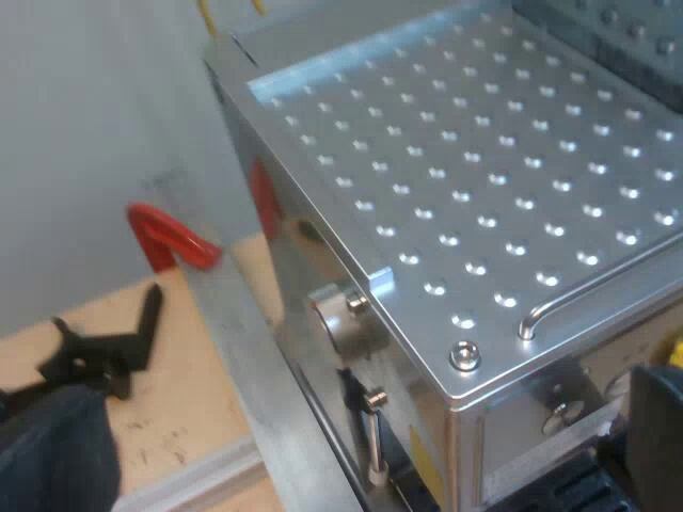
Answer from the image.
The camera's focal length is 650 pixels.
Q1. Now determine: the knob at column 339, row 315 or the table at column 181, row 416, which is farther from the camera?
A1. table

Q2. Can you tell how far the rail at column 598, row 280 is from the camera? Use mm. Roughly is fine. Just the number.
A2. 218

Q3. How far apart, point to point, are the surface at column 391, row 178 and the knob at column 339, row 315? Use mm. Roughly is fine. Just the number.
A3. 62

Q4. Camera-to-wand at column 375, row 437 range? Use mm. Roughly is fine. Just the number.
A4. 421

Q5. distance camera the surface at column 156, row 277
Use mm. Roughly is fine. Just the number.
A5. 728

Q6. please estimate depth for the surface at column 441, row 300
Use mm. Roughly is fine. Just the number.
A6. 228

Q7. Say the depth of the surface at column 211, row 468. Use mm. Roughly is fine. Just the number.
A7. 527

